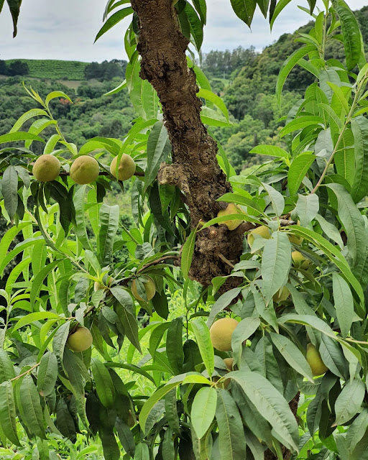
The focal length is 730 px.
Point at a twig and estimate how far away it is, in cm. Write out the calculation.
Location: (157, 262)
Edge pixels: (136, 272), (177, 256)
Span in pixels = √((177 - 136)² + (272 - 256)²) = 44 px
Physical span ≈ 9.1 cm
Distance from the camera = focal length × physical span / span in pixels = 730 × 9.1 / 44 = 151.0 cm
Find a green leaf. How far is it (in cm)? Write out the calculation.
Location: (330, 255)
Edge pixels: (297, 225), (363, 303)
Span in pixels = √((363 - 297)² + (303 - 225)²) = 102 px
Physical span ≈ 16.0 cm
Distance from the camera = focal length × physical span / span in pixels = 730 × 16.0 / 102 = 114.5 cm
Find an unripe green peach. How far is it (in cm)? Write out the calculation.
Location: (223, 333)
Edge pixels: (218, 350), (227, 318)
Span in pixels = √((227 - 218)² + (350 - 318)²) = 33 px
Physical span ≈ 5.7 cm
Distance from the camera = focal length × physical span / span in pixels = 730 × 5.7 / 33 = 126.1 cm
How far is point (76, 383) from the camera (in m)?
1.39
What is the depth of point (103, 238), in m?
1.43
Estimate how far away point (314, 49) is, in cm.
162.9
